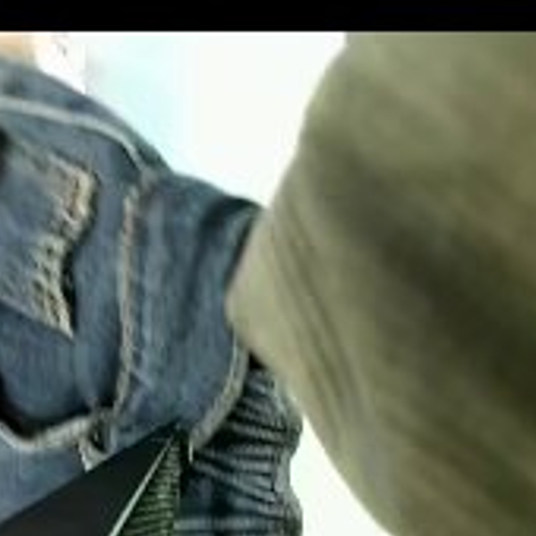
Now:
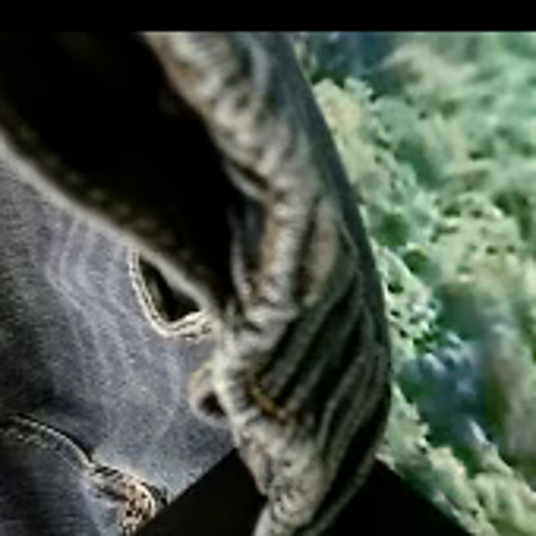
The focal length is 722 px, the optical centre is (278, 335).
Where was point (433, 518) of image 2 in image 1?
on the gripper
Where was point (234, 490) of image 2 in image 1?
on the gripper
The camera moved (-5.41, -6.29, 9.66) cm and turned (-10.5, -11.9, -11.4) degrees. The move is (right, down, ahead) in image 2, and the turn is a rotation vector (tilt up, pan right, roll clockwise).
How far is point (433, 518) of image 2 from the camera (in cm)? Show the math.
Same point in image 1: it moves with the camera, so can't triangulate
Depth by eye ≈ 11.4 cm
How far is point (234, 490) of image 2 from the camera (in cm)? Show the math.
Same point in image 1: it moves with the camera, so can't triangulate
Depth by eye ≈ 12.1 cm
